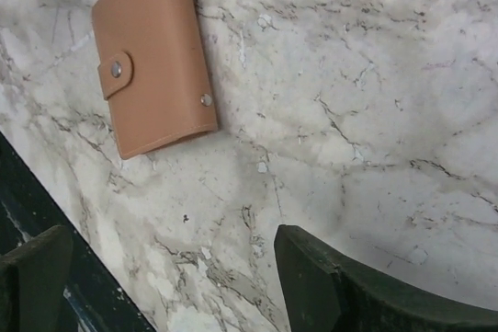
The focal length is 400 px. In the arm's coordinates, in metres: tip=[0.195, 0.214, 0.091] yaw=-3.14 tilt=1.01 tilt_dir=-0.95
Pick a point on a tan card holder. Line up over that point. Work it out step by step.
Tan card holder: pixel (152, 70)
Going straight down, the gripper lands at: (279, 205)
Gap right in the picture: about -0.067 m
Gap up in the picture: about 0.073 m
Picture right, in the arm's axes = (cos(yaw), sin(yaw)) = (cos(-3.14), sin(-3.14)) = (-1.000, -0.002)
Picture up, in the arm's axes = (-sin(yaw), cos(yaw)) = (0.002, -1.000)
Move = gap right * picture right + gap up * picture up = -0.067 * (-1.000, -0.002) + 0.073 * (0.002, -1.000) = (0.067, -0.073) m
Target = tip + move = (0.195, 0.214) + (0.067, -0.073) = (0.262, 0.141) m
Distance to move = sqrt(0.067^2 + (-0.073)^2) = 0.099 m
Lined up already (within 0.02 m)? 0.099 >= 0.02, so no
